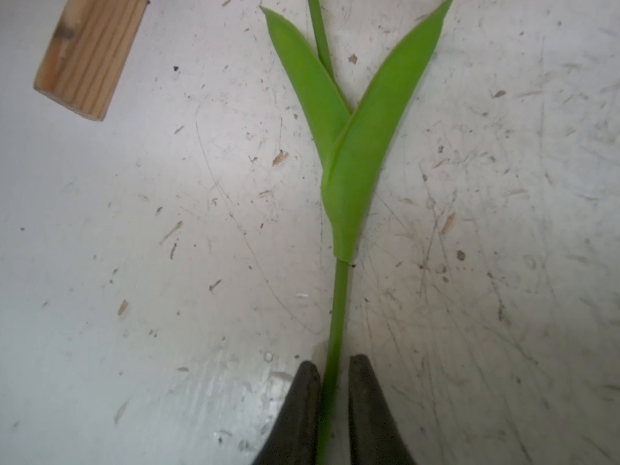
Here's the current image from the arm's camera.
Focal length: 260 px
The distance between the lens and the desk @ (112,281) is 12.7 centimeters.
The distance between the lens and pixel (333,153) is 9.8 centimeters.
In the comparison between pixel (415,389) and pixel (65,41), the closer to the camera is pixel (415,389).
